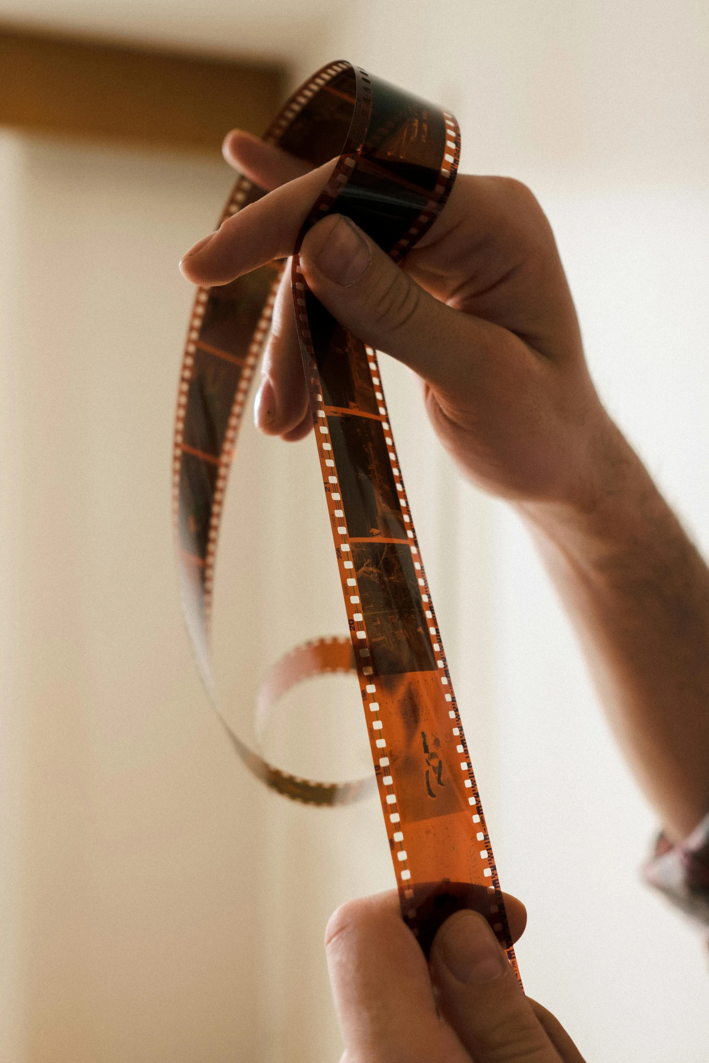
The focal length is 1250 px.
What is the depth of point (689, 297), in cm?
51.2
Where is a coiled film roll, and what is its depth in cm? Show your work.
Position in the image: (358, 489)
Edge pixels: (301, 93), (422, 942)
Apparent size = √((422 - 301)² + (942 - 93)²) = 858 px
True size ≈ 27.0 cm
Depth = focal length × true size / apparent size = 1250 × 27.0 / 858 = 39.3 cm
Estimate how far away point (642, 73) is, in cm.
55.7
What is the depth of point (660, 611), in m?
0.486
